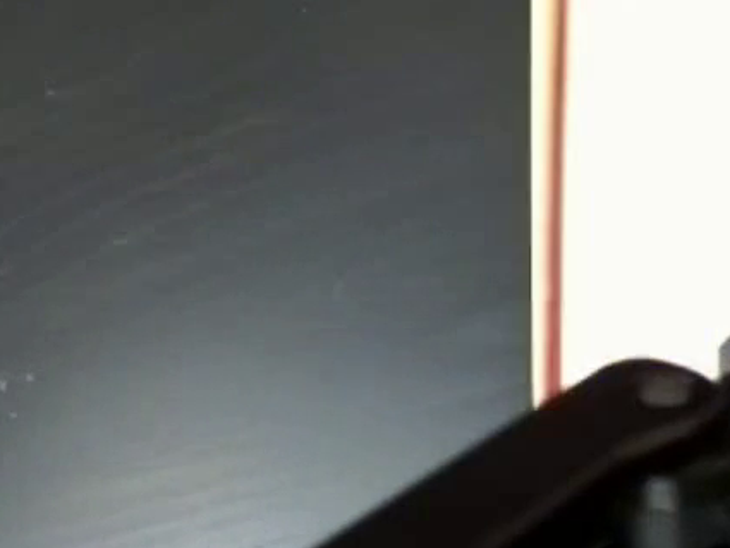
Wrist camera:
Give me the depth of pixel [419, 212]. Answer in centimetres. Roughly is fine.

37 centimetres

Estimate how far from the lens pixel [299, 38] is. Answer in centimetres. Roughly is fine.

38 centimetres

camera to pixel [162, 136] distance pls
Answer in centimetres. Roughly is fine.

38 centimetres

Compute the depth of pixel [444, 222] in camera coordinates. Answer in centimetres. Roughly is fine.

37 centimetres

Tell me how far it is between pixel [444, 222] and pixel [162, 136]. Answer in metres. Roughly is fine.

0.09 metres

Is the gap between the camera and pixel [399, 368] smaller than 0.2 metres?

No

